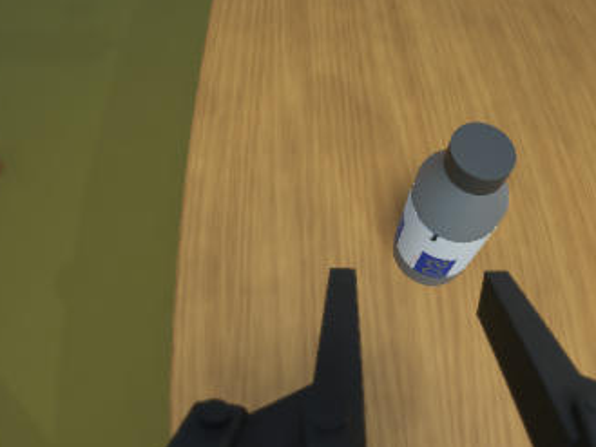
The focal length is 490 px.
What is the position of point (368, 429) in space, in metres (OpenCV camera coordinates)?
(0.037, 0.112, 0.249)

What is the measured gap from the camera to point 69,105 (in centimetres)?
149.2

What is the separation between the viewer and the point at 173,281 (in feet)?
4.019

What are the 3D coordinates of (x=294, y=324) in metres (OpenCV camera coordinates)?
(-0.002, 0.058, 0.276)

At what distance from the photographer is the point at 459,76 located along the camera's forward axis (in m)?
0.356

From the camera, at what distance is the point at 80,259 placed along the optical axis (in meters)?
1.254

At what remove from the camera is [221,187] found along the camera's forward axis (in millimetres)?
317

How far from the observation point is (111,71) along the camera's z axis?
1.552 meters

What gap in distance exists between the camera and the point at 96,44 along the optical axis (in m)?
1.617

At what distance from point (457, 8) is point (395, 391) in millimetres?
328

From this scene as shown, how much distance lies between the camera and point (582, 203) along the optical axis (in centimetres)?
30.5
